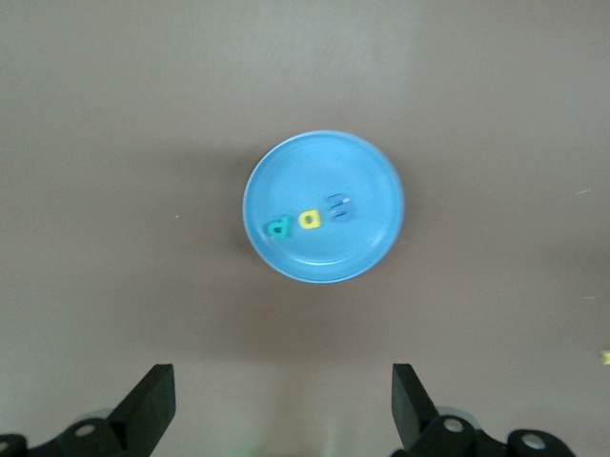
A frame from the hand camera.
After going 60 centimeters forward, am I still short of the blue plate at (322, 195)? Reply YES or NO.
NO.
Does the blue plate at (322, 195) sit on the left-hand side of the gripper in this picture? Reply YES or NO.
NO.
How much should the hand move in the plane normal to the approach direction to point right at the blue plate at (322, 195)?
2.8 centimeters right; 8.2 centimeters up.
